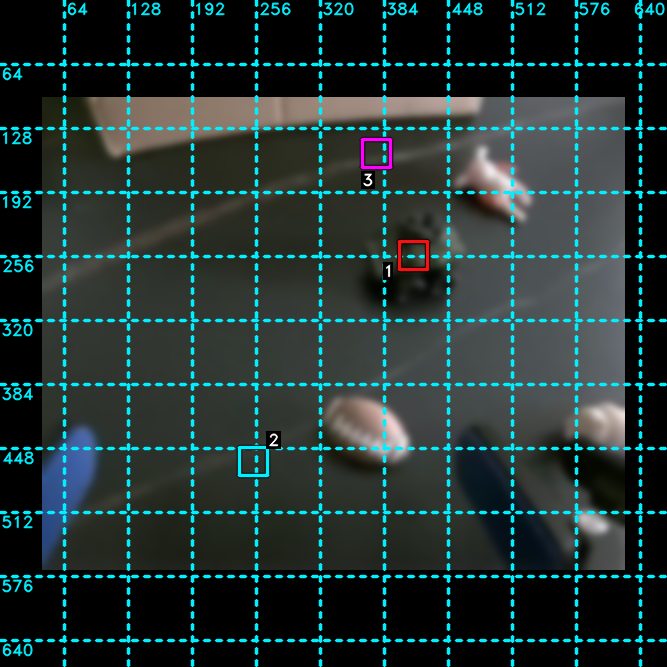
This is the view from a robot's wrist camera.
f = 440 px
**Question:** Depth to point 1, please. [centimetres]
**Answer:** 16.5 cm

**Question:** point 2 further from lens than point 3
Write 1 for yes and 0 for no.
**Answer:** 0

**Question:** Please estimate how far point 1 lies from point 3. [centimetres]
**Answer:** 9.3 cm

